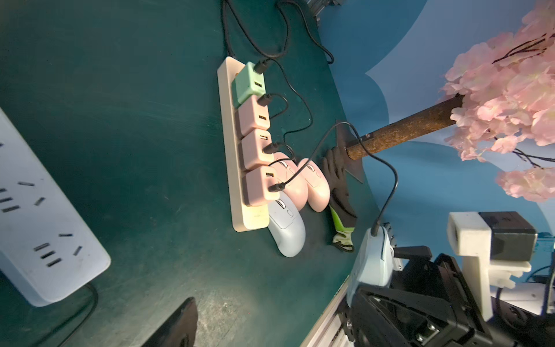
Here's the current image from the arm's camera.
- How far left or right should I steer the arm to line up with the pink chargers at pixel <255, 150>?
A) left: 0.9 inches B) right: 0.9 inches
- A) left: 0.9 inches
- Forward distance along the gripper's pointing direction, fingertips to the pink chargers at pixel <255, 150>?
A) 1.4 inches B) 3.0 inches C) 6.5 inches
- C) 6.5 inches
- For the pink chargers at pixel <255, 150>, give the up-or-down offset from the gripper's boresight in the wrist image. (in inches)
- up: 0.8 inches
